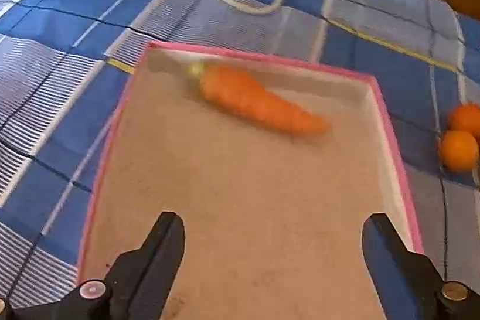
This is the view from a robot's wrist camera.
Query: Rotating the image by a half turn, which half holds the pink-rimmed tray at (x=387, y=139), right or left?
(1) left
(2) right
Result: (1) left
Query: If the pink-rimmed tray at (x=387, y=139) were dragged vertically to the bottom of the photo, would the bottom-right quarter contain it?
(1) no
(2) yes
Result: (2) yes
